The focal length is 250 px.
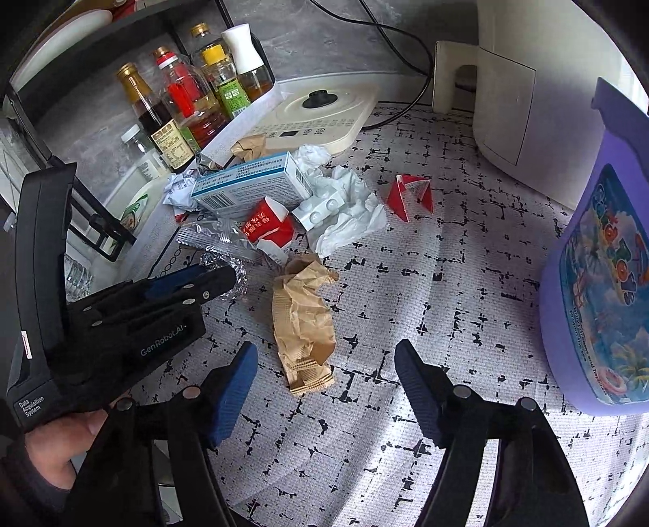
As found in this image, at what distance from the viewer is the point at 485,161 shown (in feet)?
0.732

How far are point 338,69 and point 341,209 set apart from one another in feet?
1.137

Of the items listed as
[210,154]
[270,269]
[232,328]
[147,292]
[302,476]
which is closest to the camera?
[302,476]

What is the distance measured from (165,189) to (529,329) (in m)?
0.379

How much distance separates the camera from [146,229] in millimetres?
256

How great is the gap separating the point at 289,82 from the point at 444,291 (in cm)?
47.6

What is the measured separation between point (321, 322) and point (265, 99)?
0.437 meters

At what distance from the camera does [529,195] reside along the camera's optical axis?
7.37 inches

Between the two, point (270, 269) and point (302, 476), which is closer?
point (302, 476)

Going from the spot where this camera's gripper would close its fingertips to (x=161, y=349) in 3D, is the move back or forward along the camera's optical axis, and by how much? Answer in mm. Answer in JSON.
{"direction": "back", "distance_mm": 40}

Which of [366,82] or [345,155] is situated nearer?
[345,155]

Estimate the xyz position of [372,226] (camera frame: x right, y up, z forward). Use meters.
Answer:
(0.039, 0.042, 0.196)

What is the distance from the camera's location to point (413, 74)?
0.942 ft

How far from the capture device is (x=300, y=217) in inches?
7.80

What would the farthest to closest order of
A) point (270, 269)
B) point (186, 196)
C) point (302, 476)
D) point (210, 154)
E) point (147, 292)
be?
point (210, 154) → point (186, 196) → point (270, 269) → point (147, 292) → point (302, 476)

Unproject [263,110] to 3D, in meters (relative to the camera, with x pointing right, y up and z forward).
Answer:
(-0.113, 0.309, 0.375)

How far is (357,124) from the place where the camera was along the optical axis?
26.3 centimetres

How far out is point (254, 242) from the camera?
219 millimetres

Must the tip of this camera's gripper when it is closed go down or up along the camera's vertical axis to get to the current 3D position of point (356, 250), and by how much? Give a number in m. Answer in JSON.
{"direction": "up", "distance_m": 0.059}

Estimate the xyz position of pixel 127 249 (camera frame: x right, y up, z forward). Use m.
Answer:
(-0.268, 0.039, 0.260)

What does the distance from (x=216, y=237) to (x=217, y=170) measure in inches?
4.44

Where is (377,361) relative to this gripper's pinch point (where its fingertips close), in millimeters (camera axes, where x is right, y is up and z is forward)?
(34, -18, 26)

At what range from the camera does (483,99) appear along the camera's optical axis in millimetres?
170

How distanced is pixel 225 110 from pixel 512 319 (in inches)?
19.86

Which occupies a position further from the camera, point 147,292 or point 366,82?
point 366,82

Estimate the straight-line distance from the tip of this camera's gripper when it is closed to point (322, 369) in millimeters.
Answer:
35

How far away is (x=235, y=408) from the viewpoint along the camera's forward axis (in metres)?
0.082
